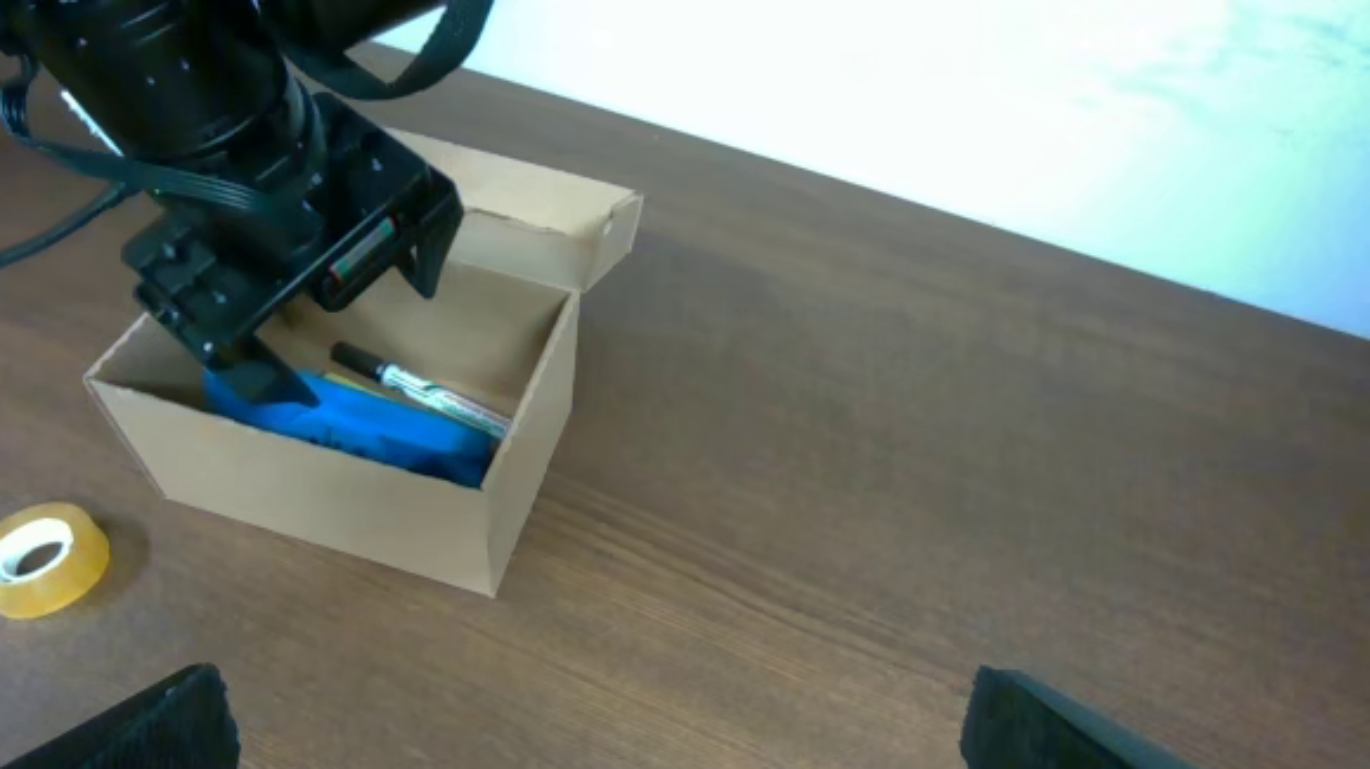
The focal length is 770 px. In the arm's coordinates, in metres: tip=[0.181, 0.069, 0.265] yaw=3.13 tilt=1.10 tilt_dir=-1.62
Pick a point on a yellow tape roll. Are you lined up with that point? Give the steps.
Yellow tape roll: pixel (27, 592)
Going straight down, the gripper lands: below the picture
Error right in the picture ≈ -0.256 m
Error up in the picture ≈ 0.127 m
Picture right, in the arm's axes = (cos(yaw), sin(yaw)) = (cos(3.13), sin(3.13)) = (-1.000, 0.012)
Picture up, in the arm's axes = (-sin(yaw), cos(yaw)) = (-0.012, -1.000)
Move = error right · picture right + error up · picture up = -0.256 · (-1.000, 0.012) + 0.127 · (-0.012, -1.000) = (0.254, -0.130) m
Goal = tip + move = (0.181, 0.069) + (0.254, -0.130) = (0.435, -0.061) m
Length of the move = √(0.254² + (-0.130)²) = 0.285 m
Lined up (within 0.02 m)? 0.285 ≥ 0.02, so no
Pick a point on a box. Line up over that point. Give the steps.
Box: pixel (483, 339)
Going straight down, the gripper lands: below the picture
Error right in the picture ≈ -0.054 m
Error up in the picture ≈ 0.284 m
Picture right, in the arm's axes = (cos(yaw), sin(yaw)) = (cos(3.13), sin(3.13)) = (-1.000, 0.012)
Picture up, in the arm's axes = (-sin(yaw), cos(yaw)) = (-0.012, -1.000)
Move = error right · picture right + error up · picture up = -0.054 · (-1.000, 0.012) + 0.284 · (-0.012, -1.000) = (0.051, -0.285) m
Goal = tip + move = (0.181, 0.069) + (0.051, -0.285) = (0.232, -0.216) m
Length of the move = √(0.051² + (-0.285)²) = 0.290 m
Already lined up (within 0.02 m)? 0.290 ≥ 0.02, so no
